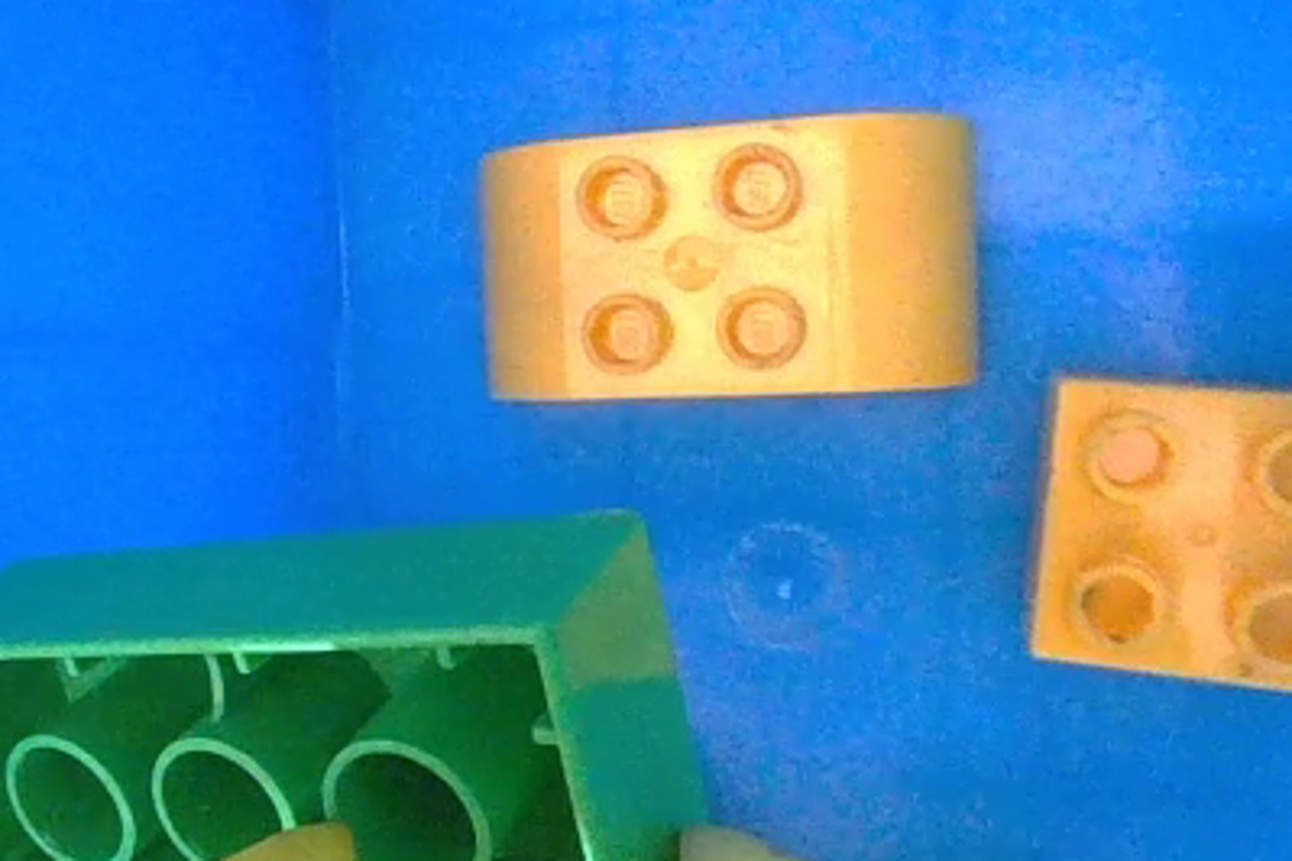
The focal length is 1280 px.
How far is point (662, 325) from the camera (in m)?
0.149
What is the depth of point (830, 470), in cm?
16.4
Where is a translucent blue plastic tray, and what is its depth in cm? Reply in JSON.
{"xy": [1, 63], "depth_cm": 12.2}
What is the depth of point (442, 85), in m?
0.175
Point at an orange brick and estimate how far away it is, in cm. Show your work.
Position in the image: (1209, 516)
Endpoints: (1190, 673), (1225, 391)
Apparent span = sqrt((1225 - 1190)^2 + (673 - 391)^2) = 284 px
Real span: about 3.1 cm
Depth = focal length * real span / apparent span = 1280 * 3.1 / 284 = 14.0 cm
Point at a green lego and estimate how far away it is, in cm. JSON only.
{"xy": [108, 720], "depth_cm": 9.9}
